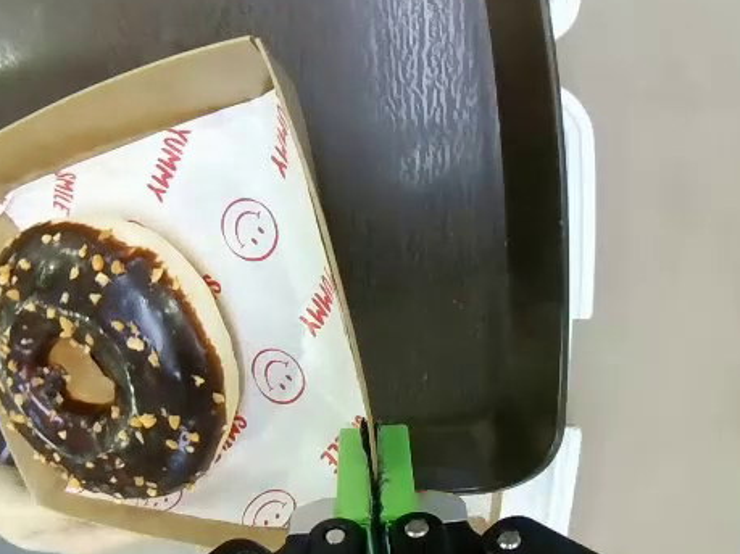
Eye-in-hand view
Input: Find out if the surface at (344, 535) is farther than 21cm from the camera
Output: no
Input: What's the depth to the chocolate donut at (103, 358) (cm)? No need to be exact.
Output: ~14cm
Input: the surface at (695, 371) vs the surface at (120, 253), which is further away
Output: the surface at (695, 371)
